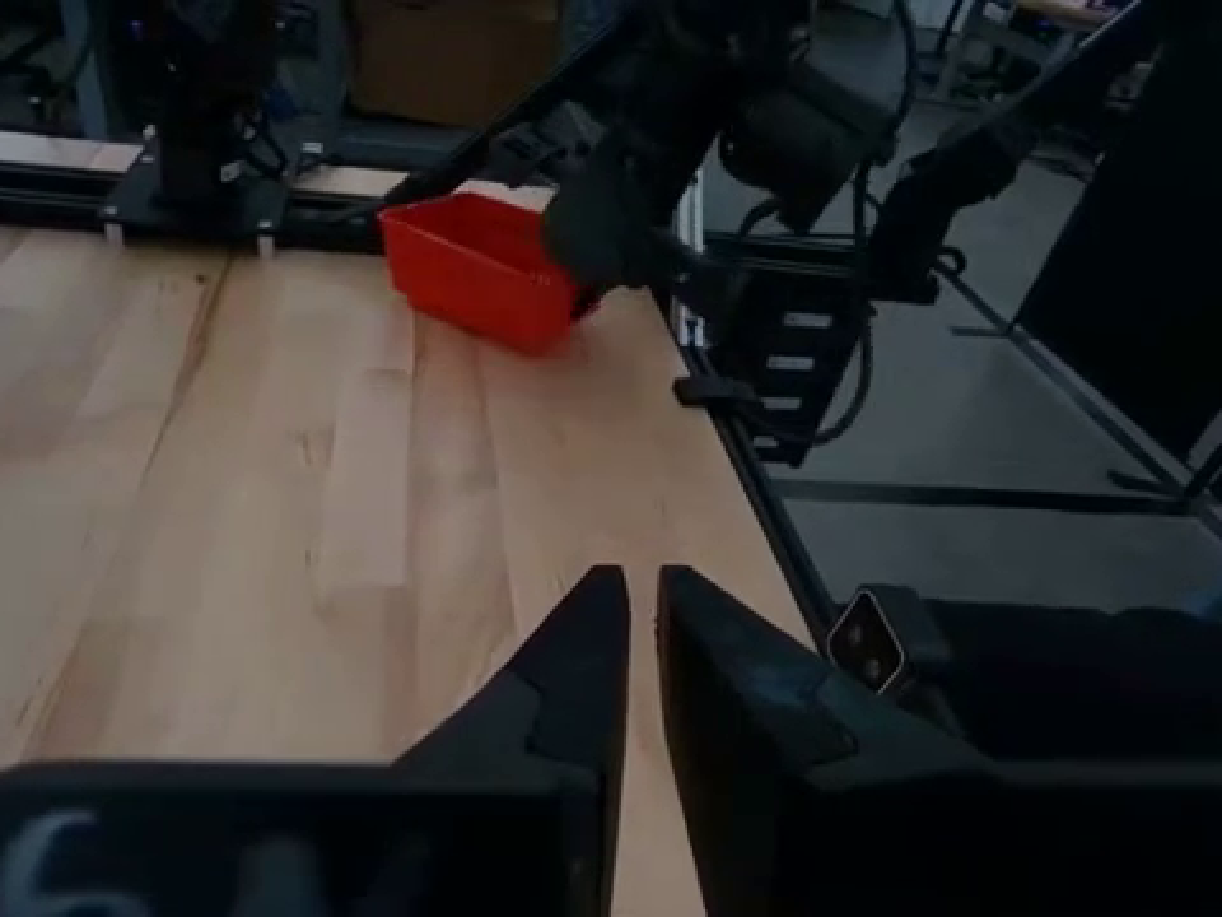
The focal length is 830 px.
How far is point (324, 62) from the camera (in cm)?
217.8
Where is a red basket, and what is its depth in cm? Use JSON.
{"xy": [477, 278], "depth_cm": 57.1}
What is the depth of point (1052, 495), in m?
2.199
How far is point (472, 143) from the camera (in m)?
0.621
